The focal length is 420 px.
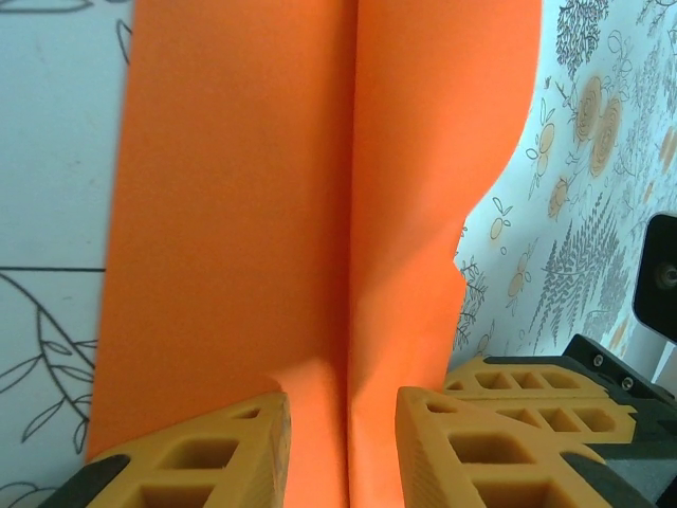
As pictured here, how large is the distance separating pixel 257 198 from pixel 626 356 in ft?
2.277

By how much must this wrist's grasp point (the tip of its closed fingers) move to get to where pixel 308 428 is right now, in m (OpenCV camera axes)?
(-0.008, 0.008, 0.009)

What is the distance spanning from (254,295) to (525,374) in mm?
110

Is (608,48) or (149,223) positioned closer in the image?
(149,223)

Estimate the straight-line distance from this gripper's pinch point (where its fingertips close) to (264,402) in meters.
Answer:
0.020

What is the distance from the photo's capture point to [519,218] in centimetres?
16.0

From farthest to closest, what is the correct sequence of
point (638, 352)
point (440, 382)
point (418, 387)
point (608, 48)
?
point (638, 352) → point (608, 48) → point (440, 382) → point (418, 387)

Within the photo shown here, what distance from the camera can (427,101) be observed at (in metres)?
0.079

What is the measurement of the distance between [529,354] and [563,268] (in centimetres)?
5.0

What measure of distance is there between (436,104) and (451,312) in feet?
0.209

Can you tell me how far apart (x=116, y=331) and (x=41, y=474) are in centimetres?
2.3

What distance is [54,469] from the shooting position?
0.062 metres

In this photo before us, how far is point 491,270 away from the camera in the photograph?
155mm

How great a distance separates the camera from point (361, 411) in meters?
0.107

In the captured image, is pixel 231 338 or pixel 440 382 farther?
pixel 440 382

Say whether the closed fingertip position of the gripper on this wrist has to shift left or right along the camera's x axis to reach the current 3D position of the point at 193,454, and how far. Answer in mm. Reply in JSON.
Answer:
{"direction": "left", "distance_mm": 27}

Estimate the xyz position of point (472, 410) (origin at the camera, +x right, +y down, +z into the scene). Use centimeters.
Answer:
(2.6, 2.9, 7.8)

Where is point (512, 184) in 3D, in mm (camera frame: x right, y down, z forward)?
(63, -24, 146)

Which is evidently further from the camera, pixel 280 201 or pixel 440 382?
pixel 440 382

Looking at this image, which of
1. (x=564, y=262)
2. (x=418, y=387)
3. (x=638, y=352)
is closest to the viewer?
(x=418, y=387)

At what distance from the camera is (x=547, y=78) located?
5.58 inches

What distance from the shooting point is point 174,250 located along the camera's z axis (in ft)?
0.213

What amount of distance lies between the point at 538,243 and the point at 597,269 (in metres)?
0.137

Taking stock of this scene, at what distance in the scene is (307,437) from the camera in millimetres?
103

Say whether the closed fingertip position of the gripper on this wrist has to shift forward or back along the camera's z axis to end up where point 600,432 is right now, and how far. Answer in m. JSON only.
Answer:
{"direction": "forward", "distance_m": 0.022}

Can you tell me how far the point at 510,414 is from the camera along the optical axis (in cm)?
12.3

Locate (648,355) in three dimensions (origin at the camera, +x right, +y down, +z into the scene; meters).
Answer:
(0.468, 0.150, 0.612)
